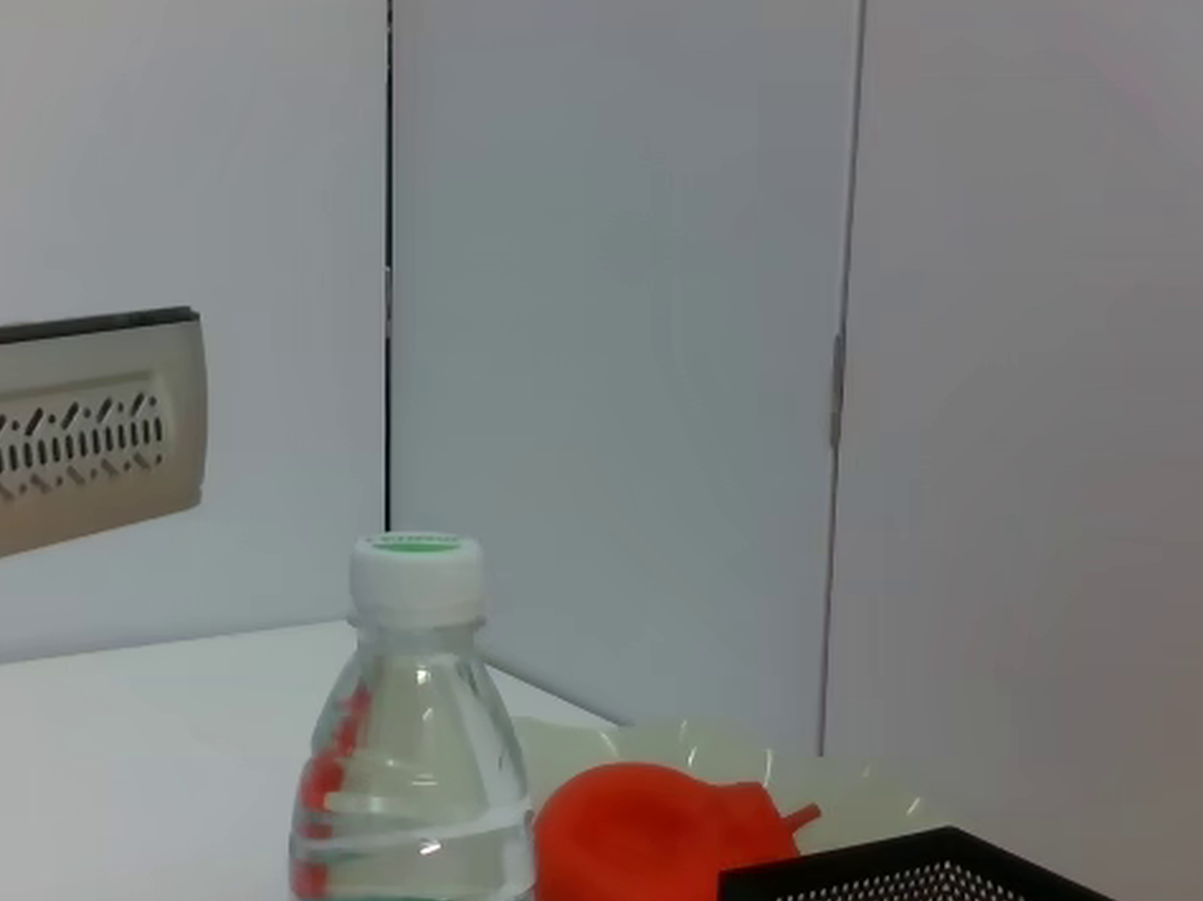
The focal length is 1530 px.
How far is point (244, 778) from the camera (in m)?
0.712
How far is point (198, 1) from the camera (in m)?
0.887
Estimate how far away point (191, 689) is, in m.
0.849
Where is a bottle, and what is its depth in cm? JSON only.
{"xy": [414, 851], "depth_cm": 35.2}
